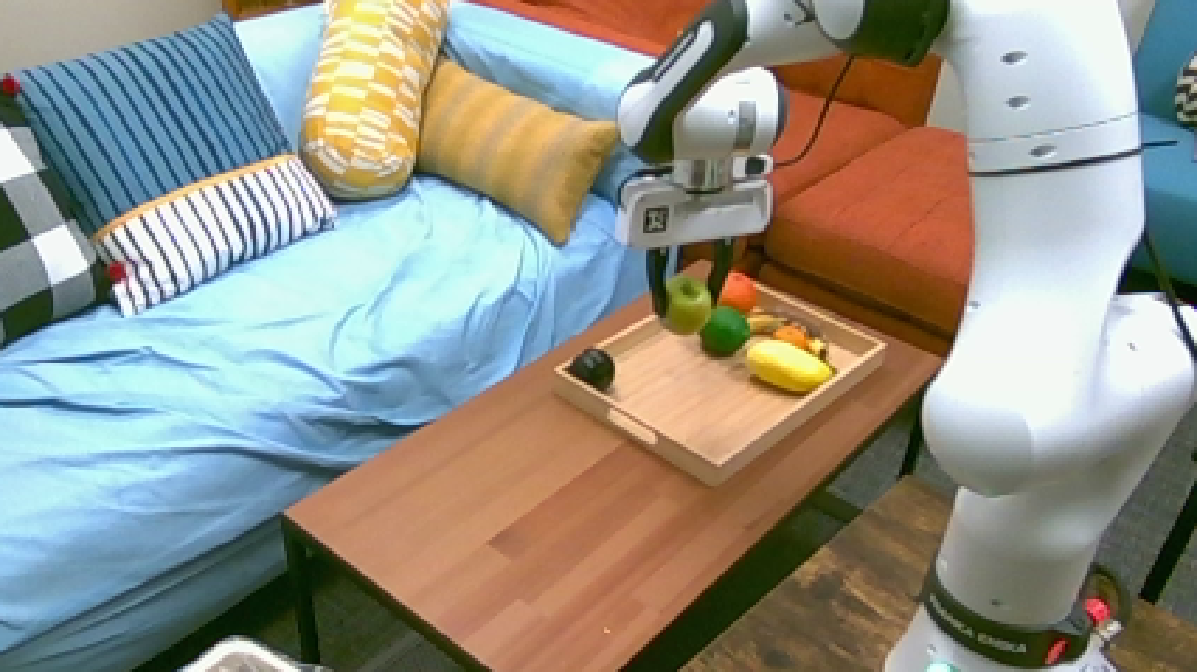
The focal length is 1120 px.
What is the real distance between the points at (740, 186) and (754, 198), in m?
0.04
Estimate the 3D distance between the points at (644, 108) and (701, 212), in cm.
22.4
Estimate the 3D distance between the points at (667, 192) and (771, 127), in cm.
16.3
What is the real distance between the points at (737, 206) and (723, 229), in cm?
3.1
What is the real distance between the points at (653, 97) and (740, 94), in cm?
9.9
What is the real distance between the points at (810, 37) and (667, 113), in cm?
17.7
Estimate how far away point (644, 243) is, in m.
1.32
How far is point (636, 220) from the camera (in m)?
1.30
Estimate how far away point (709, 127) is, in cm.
115.9
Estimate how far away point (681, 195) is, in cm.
131.4
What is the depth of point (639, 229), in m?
1.31
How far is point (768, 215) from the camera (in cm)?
137.1
